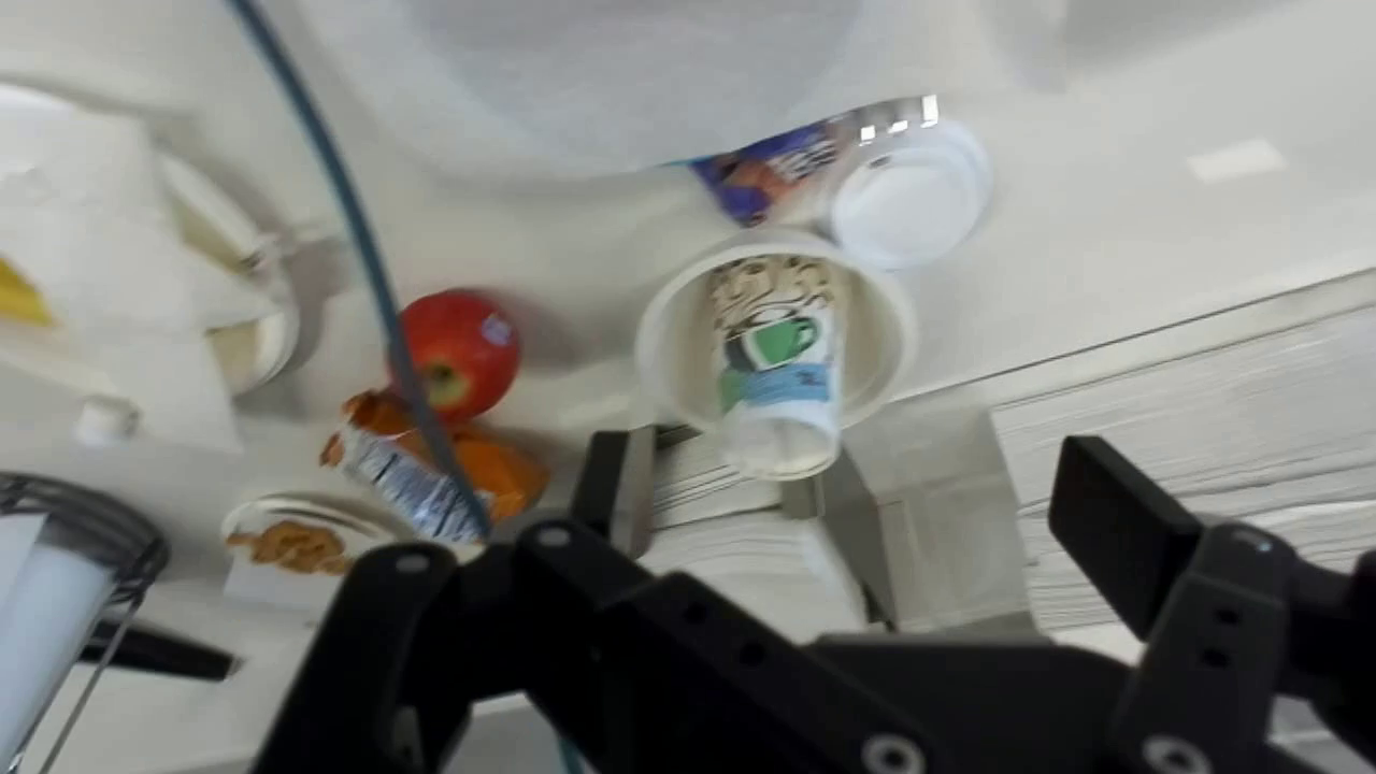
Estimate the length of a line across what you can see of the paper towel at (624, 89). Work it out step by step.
Real size ~ 29.8 cm
Edge pixels: (355, 89), (1006, 89)
Size in the image = 1006 - 355 = 651 px
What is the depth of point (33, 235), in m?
0.412
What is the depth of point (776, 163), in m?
0.386
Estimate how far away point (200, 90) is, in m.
0.389
